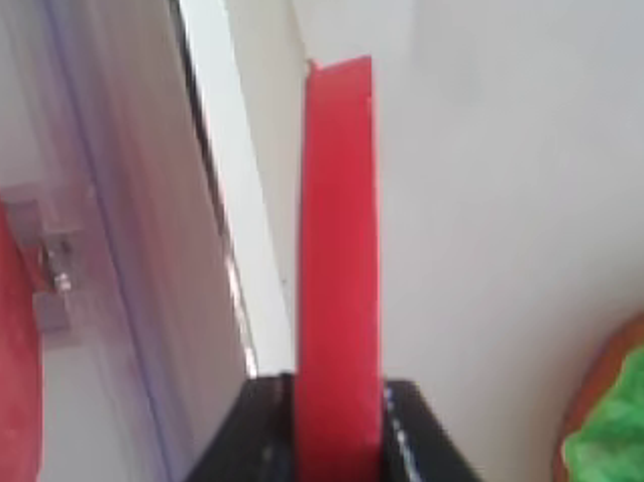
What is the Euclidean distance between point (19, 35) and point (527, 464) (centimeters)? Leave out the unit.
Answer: 15.9
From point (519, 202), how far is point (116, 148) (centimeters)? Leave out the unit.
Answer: 9.4
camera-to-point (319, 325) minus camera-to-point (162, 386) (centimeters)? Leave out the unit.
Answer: -13.9
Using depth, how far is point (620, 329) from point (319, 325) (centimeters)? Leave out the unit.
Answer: 15.9
